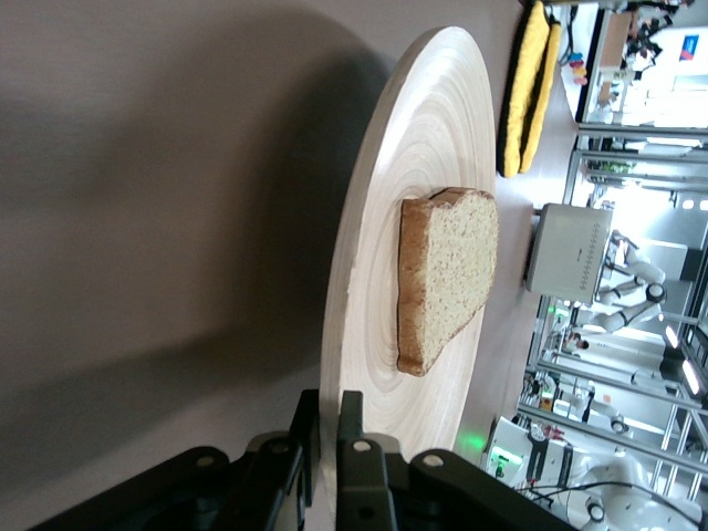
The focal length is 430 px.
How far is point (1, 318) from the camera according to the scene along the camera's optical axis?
0.399ft

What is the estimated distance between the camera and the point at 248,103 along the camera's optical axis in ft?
0.610

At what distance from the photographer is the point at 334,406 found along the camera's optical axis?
0.139 meters

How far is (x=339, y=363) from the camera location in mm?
138

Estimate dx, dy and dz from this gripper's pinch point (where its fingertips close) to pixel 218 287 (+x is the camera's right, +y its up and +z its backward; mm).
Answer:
(-52, 55, -28)

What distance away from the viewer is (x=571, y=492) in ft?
3.586

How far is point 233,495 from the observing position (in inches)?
3.58

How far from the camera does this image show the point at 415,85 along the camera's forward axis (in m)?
0.201

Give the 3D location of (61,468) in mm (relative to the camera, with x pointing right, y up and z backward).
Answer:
(-101, -68, -145)

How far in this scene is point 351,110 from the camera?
25.8 centimetres

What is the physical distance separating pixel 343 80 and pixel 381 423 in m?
0.202

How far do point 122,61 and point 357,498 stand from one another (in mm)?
145

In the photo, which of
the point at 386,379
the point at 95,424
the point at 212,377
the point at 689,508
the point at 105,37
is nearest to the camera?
the point at 105,37

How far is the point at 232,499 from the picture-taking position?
90 millimetres

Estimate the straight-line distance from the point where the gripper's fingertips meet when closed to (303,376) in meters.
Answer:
0.110

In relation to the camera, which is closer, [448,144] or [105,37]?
[105,37]

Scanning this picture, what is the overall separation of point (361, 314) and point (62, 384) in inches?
5.00

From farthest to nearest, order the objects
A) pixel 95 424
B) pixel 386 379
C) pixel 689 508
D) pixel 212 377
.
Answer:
pixel 689 508 > pixel 386 379 > pixel 212 377 > pixel 95 424

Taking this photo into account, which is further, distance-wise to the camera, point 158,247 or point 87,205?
point 158,247

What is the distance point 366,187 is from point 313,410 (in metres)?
0.077

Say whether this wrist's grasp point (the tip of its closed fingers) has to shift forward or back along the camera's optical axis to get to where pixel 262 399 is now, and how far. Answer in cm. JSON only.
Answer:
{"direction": "forward", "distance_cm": 7.4}

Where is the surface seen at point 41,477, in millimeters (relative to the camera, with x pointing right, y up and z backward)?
(-104, -68, -140)

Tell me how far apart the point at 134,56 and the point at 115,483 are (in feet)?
0.514

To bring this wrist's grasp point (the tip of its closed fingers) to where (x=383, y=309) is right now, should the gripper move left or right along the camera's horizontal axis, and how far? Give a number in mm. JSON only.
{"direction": "right", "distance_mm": 25}

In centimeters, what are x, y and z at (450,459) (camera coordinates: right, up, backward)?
(2.4, -4.9, -11.0)

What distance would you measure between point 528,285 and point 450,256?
3.188ft

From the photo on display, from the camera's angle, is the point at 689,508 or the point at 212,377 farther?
the point at 689,508
